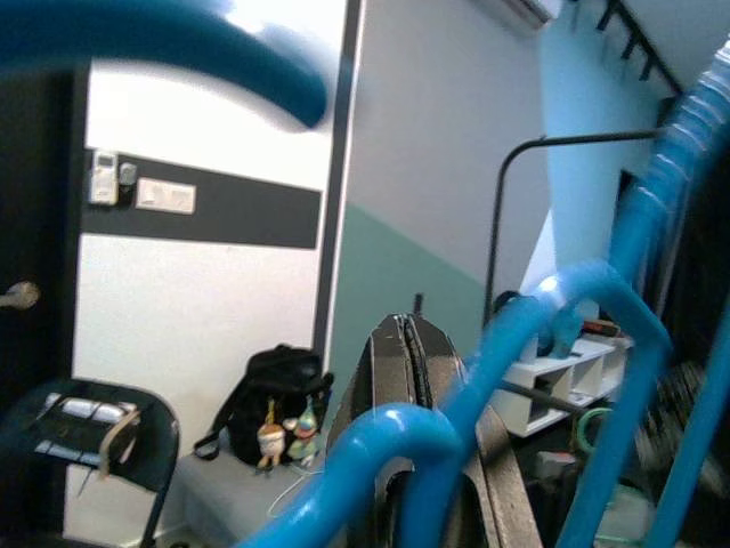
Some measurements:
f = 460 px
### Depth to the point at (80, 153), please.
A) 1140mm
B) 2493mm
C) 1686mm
A) 1140mm

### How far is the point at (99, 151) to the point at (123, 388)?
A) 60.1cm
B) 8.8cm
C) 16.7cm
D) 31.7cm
A) 60.1cm

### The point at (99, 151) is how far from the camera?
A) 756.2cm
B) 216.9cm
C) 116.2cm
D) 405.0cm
C) 116.2cm

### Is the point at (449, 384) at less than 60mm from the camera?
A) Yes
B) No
B) No

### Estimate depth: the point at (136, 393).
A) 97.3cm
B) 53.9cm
A) 97.3cm

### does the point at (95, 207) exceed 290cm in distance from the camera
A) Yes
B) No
B) No

